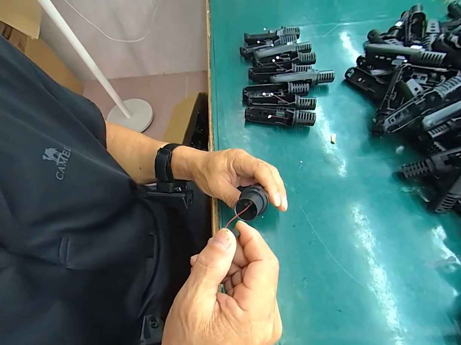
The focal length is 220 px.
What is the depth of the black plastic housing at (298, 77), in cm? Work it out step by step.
Opposite edges: (271, 82), (334, 74)
Actual size ~ 12.5 cm
Size in pixels = sqrt((334 - 271)**2 + (82 - 74)**2) = 64 px
Distance = focal length * actual size / size in pixels = 220 * 12.5 / 64 = 43.0 cm
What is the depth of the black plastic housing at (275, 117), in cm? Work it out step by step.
Opposite edges: (244, 112), (315, 120)
Actual size ~ 12.7 cm
Size in pixels = sqrt((315 - 244)**2 + (120 - 112)**2) = 71 px
Distance = focal length * actual size / size in pixels = 220 * 12.7 / 71 = 39.4 cm
